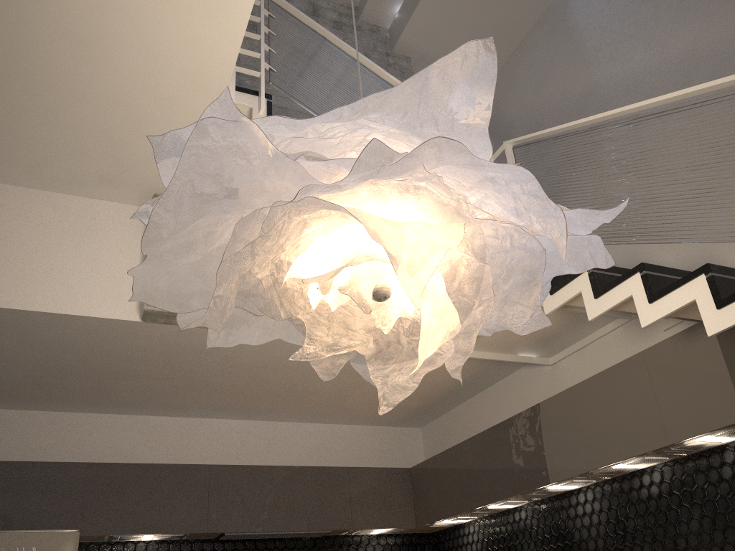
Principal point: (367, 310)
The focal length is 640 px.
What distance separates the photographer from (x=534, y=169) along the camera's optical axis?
11.9 feet

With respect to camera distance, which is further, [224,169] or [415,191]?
[415,191]

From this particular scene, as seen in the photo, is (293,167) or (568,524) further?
(568,524)

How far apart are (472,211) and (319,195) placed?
1.18ft

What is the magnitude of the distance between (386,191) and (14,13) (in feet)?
8.02

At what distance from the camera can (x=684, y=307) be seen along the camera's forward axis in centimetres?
280

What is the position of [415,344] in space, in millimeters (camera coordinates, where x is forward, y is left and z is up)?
(1635, -125, -86)

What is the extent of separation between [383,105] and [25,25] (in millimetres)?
2559

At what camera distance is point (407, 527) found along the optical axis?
555 cm

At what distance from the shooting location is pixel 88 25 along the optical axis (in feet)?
9.50

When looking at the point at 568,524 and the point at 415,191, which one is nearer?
the point at 415,191

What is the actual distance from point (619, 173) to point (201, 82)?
83.4 inches

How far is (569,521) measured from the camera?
4352mm

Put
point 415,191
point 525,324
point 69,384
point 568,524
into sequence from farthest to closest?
point 69,384 > point 568,524 > point 525,324 > point 415,191

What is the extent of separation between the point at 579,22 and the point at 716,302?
10.6 feet

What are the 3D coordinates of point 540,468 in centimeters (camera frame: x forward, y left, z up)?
(418, -114, -104)

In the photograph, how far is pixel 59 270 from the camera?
12.3 feet

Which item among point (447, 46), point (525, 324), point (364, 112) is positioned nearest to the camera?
point (364, 112)

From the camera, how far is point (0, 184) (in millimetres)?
3824

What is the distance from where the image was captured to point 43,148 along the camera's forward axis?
359 centimetres

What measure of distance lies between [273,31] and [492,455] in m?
3.23

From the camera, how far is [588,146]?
10.6ft

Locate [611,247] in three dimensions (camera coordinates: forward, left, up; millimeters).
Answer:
(4302, -1654, 424)
